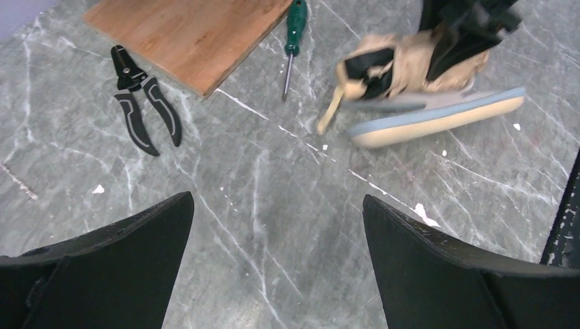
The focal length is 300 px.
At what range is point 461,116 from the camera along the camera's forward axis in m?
0.290

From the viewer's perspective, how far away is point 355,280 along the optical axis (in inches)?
11.65

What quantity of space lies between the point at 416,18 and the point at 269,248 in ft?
1.275

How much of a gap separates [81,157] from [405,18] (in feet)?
1.544

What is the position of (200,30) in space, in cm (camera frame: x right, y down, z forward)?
(-12.0, -18.4, 39.8)

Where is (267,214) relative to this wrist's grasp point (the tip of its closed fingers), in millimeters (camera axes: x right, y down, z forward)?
(-18, 35, 170)

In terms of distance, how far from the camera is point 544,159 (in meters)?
0.350

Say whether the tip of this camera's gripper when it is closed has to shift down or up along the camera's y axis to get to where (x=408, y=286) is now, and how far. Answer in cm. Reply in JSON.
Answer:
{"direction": "down", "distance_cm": 2.0}

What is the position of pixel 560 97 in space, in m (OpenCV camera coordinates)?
(0.356, -0.090, 0.384)

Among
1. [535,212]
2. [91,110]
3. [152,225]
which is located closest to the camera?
[152,225]

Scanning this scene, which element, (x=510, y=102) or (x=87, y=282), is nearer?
(x=87, y=282)

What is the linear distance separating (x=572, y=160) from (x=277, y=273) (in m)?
0.373

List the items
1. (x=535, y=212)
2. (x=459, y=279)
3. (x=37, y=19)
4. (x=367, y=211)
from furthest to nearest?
(x=37, y=19)
(x=535, y=212)
(x=367, y=211)
(x=459, y=279)

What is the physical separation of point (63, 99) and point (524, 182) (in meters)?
0.568

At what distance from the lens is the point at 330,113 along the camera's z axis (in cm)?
36.1

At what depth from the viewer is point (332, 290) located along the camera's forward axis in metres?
0.292

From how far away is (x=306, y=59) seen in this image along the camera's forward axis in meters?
0.399

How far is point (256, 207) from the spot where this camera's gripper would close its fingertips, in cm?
17.8

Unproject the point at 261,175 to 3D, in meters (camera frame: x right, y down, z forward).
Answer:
(-0.031, 0.010, 0.336)

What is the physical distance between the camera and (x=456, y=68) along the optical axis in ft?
1.099

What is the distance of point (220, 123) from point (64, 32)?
271 mm

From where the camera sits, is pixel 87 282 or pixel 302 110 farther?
pixel 302 110

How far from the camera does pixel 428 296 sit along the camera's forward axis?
0.079 meters

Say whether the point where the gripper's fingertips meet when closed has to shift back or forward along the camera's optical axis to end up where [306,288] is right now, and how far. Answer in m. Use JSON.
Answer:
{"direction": "forward", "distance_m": 0.143}

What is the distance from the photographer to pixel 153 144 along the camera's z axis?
1.142 ft

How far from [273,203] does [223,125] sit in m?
0.114
